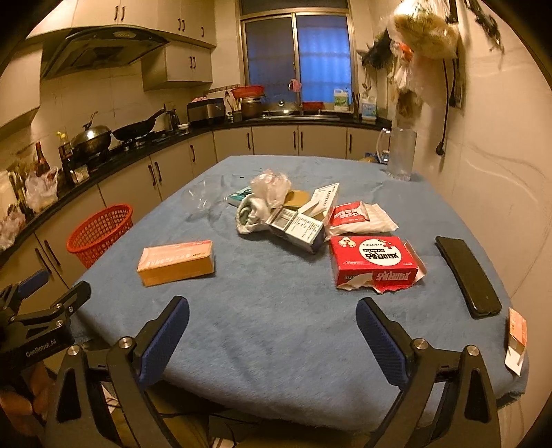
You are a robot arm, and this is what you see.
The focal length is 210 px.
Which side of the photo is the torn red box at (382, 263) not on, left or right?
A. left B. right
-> A. left
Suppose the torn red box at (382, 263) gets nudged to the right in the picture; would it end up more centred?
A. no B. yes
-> A. no
